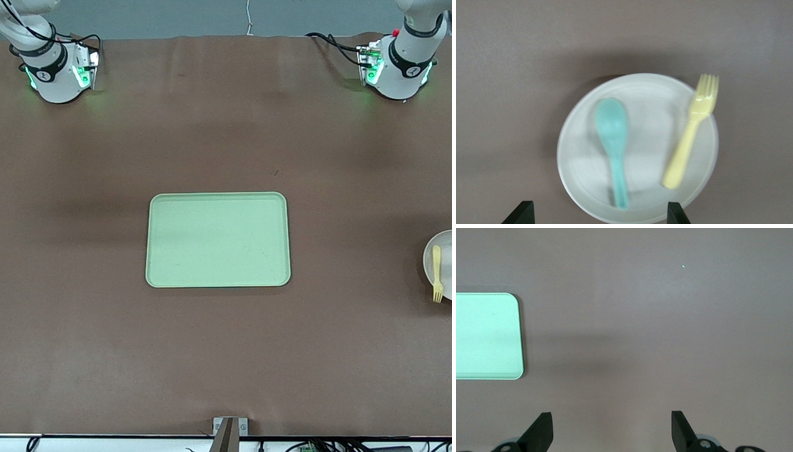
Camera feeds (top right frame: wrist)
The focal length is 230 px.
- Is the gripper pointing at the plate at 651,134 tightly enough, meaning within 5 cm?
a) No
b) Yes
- a
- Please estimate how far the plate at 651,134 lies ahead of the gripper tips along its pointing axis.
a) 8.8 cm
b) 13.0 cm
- b
